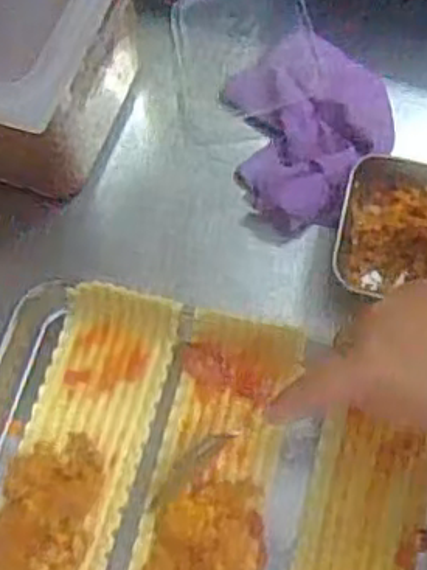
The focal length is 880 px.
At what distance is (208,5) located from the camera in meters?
0.68

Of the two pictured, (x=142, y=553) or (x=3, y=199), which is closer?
(x=142, y=553)

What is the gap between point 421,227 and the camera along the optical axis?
1.980ft

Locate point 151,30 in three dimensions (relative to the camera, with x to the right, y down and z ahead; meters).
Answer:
(-0.050, -0.202, 0.683)

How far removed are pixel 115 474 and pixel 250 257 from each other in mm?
172

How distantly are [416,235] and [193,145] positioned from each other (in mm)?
184

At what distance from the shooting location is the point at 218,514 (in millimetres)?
565

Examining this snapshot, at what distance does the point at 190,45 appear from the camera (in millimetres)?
677

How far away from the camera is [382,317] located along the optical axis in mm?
457

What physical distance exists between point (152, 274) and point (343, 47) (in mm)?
231

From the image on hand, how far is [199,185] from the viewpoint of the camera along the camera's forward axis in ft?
2.15

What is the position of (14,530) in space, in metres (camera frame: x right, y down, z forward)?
(-0.116, 0.142, 0.561)

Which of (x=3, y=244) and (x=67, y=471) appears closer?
(x=67, y=471)

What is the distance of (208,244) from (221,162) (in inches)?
2.58

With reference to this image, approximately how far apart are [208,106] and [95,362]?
210mm

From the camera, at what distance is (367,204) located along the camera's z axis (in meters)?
0.62

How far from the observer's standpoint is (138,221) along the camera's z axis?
0.66 m

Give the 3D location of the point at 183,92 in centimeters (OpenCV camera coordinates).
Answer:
(-2.3, -15.0, 67.4)

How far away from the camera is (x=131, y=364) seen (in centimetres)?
62.1

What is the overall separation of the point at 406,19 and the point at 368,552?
15.53 inches
